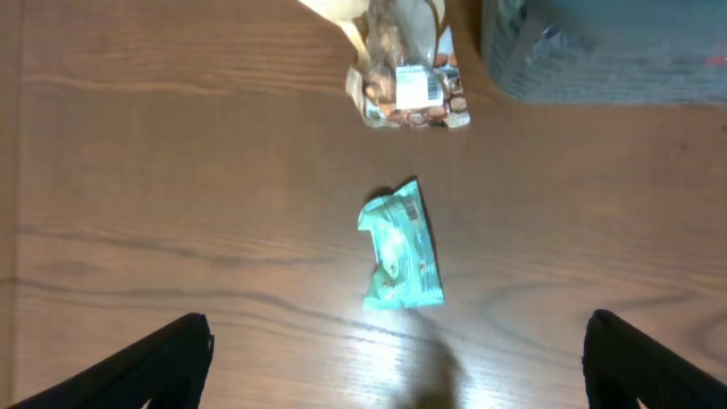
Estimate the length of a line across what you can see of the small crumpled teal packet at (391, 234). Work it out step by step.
Physical size ≈ 11.5 cm
Endpoints: (384, 195), (406, 307)
Size in pixels = √((406 - 384)² + (307 - 195)²) = 114 px
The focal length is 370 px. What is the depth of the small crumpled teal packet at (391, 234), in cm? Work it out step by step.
Depth = focal length × physical size / size in pixels = 370 × 11.5 / 114 = 37.3 cm
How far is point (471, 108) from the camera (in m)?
0.386
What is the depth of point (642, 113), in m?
0.361
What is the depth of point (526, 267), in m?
0.382
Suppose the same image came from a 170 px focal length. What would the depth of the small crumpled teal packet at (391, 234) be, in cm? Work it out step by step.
Depth = focal length × physical size / size in pixels = 170 × 11.5 / 114 = 17.1 cm
